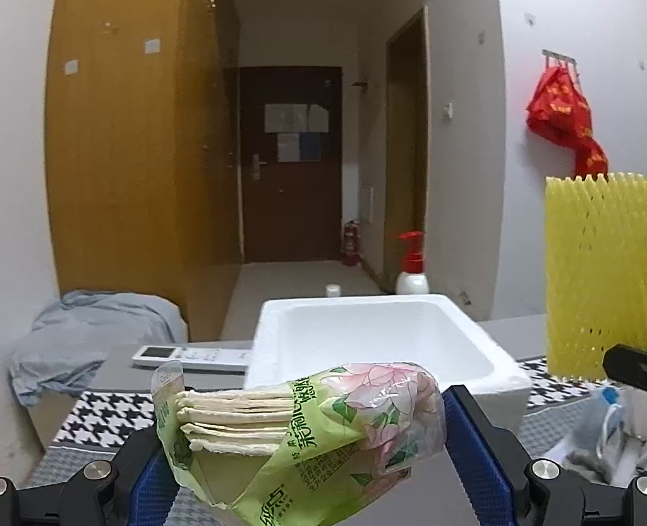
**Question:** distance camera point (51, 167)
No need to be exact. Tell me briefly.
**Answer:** Approximately 1.3m.

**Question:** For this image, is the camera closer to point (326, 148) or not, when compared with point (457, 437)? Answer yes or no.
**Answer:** No

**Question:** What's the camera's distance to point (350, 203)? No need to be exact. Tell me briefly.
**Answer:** About 4.1m from the camera.

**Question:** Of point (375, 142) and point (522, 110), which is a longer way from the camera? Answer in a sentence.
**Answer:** The more distant is point (375, 142).

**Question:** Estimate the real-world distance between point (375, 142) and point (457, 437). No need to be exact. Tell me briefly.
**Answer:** 3.3m or so.

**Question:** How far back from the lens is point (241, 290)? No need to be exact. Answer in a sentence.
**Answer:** It's roughly 3.2m from the lens.

